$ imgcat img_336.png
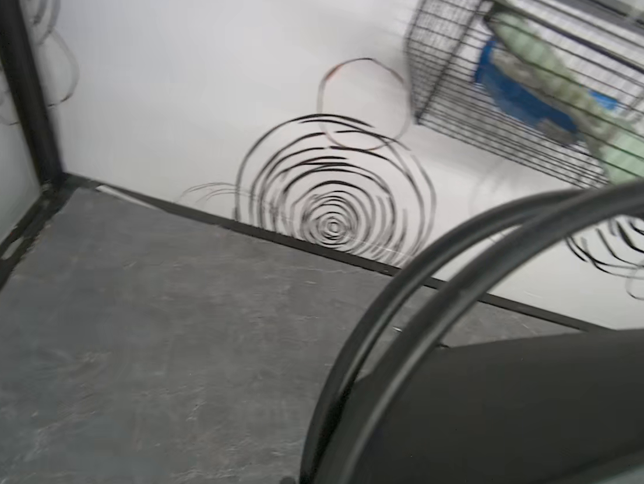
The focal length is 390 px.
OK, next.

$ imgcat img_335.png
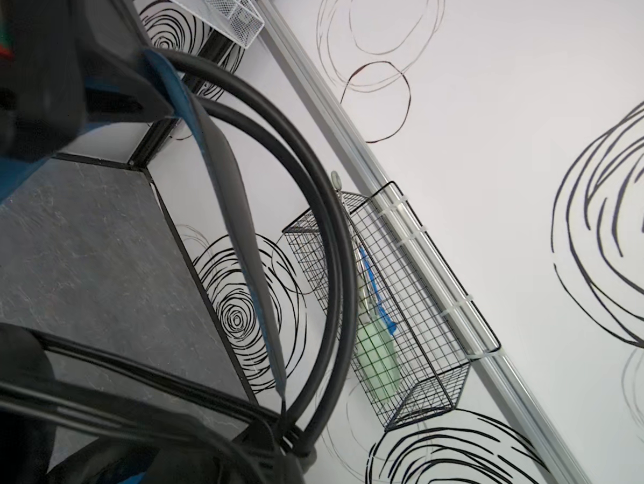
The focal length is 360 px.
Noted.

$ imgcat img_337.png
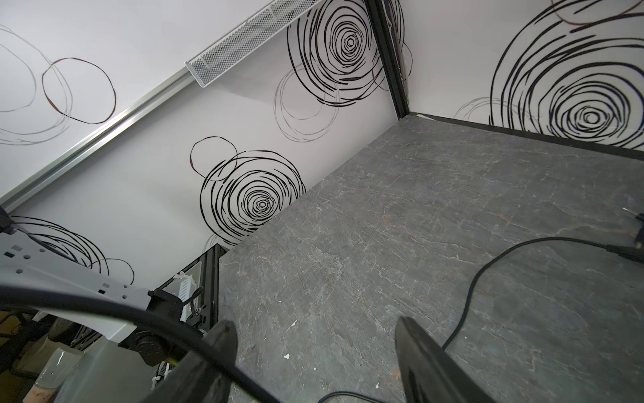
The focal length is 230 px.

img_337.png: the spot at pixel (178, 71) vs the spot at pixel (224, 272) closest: spot at pixel (178, 71)
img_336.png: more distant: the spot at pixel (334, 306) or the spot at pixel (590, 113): spot at pixel (334, 306)
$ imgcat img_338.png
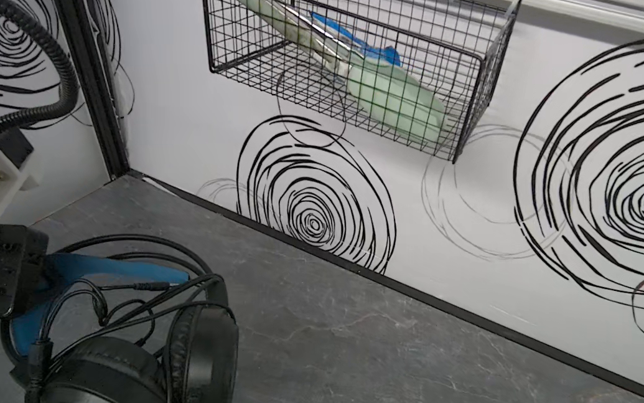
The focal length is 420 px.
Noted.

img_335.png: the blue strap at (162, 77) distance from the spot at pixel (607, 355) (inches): 22.6
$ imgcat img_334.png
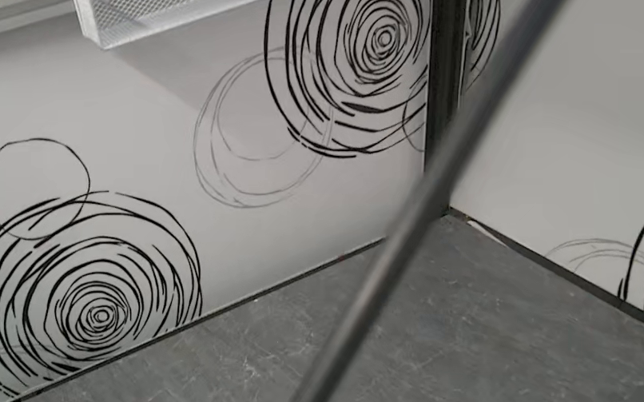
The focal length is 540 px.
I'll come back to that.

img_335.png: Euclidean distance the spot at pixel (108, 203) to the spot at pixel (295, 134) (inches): 25.9
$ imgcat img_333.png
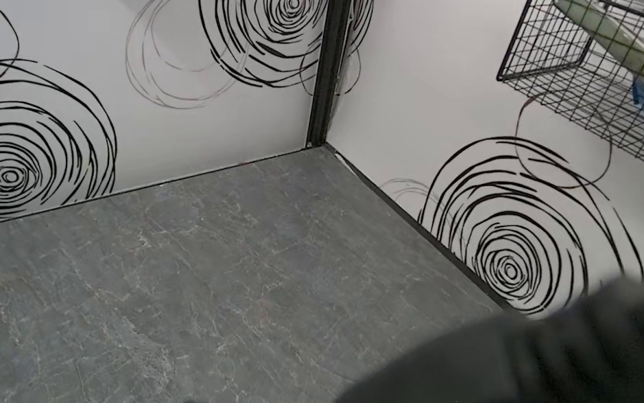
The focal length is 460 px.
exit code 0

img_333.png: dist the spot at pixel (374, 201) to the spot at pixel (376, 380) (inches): 28.0
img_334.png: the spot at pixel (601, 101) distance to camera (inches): 27.6
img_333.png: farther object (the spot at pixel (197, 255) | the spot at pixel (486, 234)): spot at pixel (486, 234)
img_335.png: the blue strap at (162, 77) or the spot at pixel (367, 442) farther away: spot at pixel (367, 442)
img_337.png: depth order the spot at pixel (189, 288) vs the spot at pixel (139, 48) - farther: spot at pixel (189, 288)
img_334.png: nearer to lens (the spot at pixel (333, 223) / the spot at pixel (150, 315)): spot at pixel (150, 315)
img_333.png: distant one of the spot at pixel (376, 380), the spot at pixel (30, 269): spot at pixel (30, 269)
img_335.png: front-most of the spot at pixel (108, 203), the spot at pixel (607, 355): spot at pixel (607, 355)
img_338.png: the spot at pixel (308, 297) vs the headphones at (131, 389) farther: spot at pixel (308, 297)
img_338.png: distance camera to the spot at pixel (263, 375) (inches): 20.6
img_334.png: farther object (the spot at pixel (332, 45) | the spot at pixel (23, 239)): spot at pixel (332, 45)
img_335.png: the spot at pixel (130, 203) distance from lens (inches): 27.7
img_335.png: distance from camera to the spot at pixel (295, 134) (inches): 5.7
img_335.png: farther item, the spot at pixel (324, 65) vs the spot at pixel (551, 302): spot at pixel (324, 65)
